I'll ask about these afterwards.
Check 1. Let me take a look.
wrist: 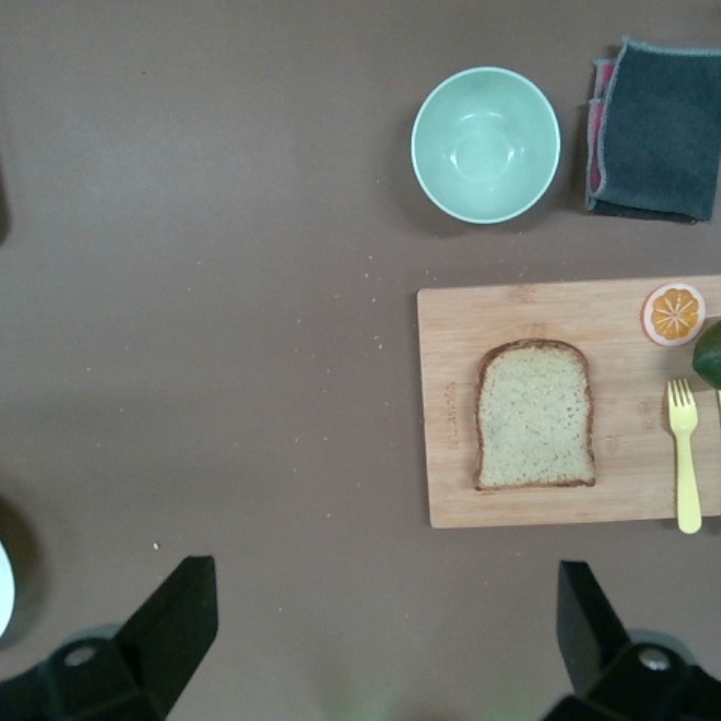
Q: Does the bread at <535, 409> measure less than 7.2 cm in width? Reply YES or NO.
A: NO
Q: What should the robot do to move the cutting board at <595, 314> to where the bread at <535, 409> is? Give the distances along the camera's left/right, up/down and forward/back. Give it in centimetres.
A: Left 5.2 cm, down 8.8 cm, forward 1.8 cm
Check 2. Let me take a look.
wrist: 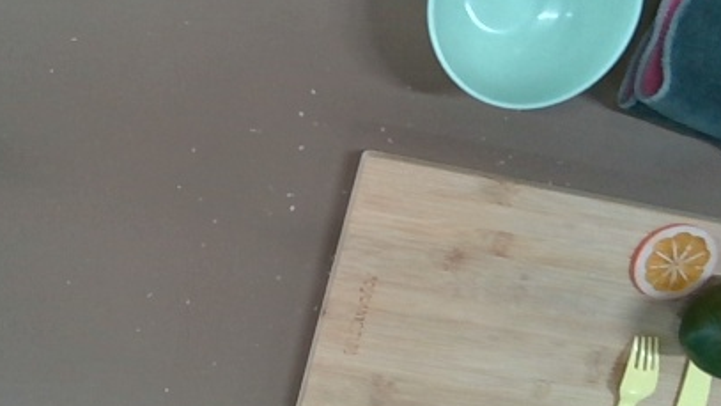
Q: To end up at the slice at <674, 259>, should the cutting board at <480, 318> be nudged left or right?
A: Right
